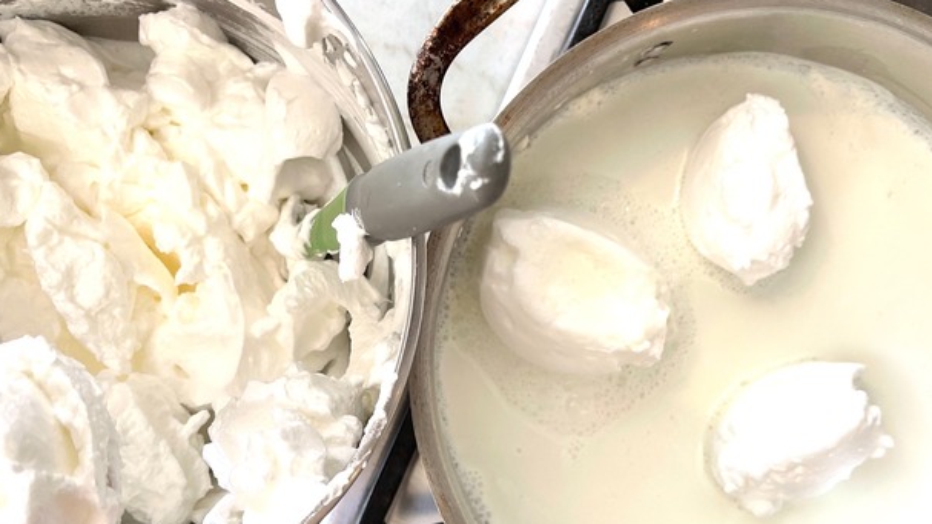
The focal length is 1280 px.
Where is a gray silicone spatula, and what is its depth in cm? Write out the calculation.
Pixel: (418, 189)
Opposite edges: (304, 243), (507, 151)
Apparent span = sqrt((507 - 304)**2 + (243 - 151)**2) = 223 px
Actual span ~ 7.2 cm
Distance from the camera = focal length * actual span / apparent span = 1280 * 7.2 / 223 = 41.3 cm
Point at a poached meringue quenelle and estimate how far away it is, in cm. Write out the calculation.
Pixel: (746, 191)
Opposite edges: (746, 285), (748, 94)
Apparent span = sqrt((748 - 746)**2 + (285 - 94)**2) = 191 px
Actual span ~ 8.5 cm
Distance from the camera = focal length * actual span / apparent span = 1280 * 8.5 / 191 = 57.0 cm
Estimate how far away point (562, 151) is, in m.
0.585
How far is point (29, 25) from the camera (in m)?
0.525
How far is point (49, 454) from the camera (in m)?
0.423
